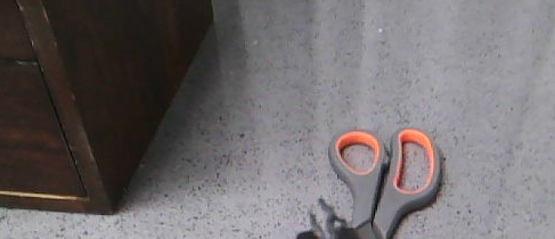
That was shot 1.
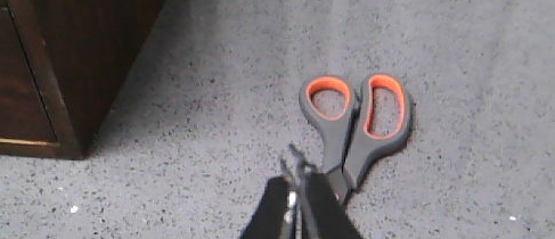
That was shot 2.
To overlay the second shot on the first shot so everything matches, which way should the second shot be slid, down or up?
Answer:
down
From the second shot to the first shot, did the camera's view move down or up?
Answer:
up
